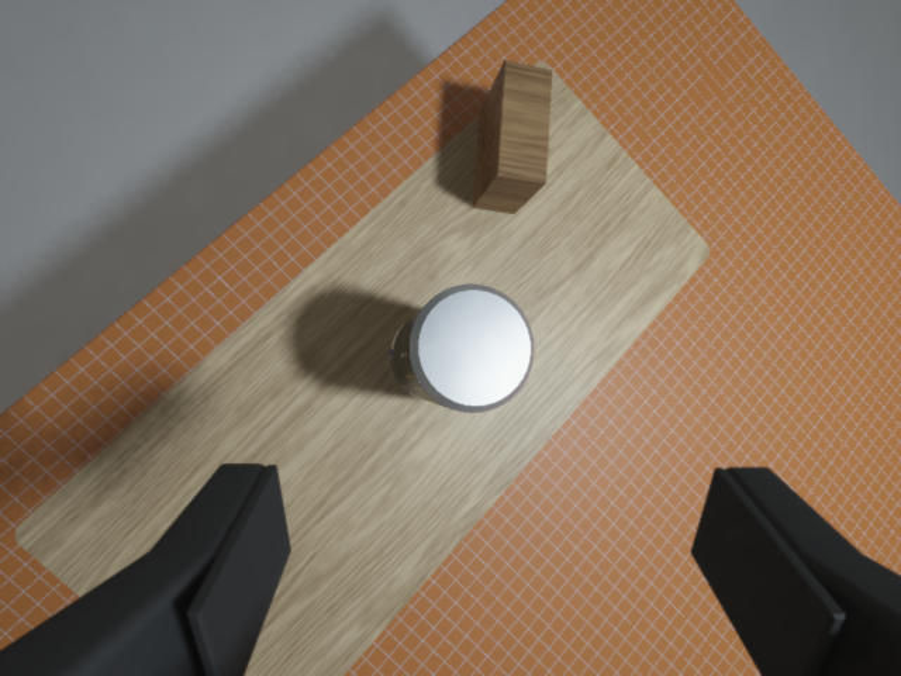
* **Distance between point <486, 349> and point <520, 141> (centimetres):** 15.9
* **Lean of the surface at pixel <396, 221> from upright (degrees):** 90
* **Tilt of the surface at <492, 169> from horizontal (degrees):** 89
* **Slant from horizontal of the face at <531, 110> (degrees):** 0
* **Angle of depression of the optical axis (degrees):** 77
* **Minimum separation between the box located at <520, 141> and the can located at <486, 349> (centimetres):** 8.8
